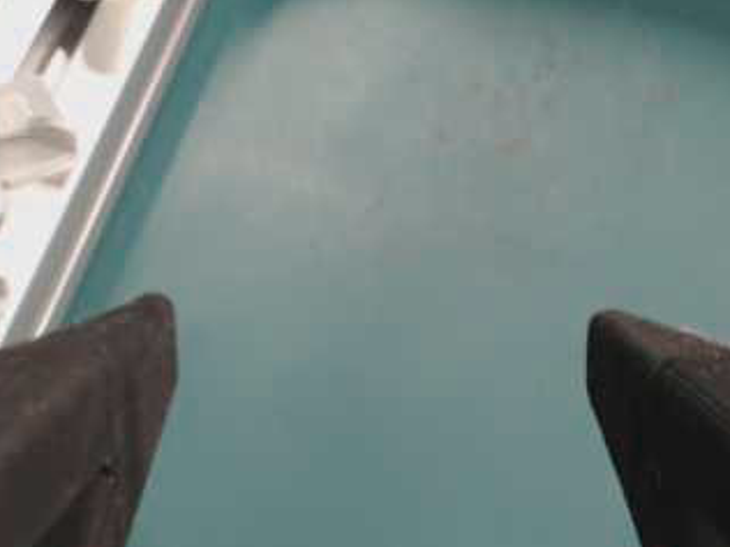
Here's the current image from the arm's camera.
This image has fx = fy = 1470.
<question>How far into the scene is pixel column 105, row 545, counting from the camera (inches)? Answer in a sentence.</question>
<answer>The camera sees pixel column 105, row 545 at a depth of 5.6 in.</answer>
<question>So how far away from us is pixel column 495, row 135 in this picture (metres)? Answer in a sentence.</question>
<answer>From the lens, pixel column 495, row 135 is about 0.308 m away.</answer>
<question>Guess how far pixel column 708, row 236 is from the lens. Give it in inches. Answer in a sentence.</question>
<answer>In this image, the depth of pixel column 708, row 236 is roughly 11.8 in.</answer>
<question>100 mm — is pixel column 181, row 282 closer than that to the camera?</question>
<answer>No</answer>
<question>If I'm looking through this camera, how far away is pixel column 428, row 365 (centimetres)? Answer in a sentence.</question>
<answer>The distance from the camera to pixel column 428, row 365 is 27.4 cm.</answer>
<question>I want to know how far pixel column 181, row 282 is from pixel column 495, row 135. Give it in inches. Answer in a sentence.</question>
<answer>The 3D distance between pixel column 181, row 282 and pixel column 495, row 135 comes to 3.0 in.</answer>
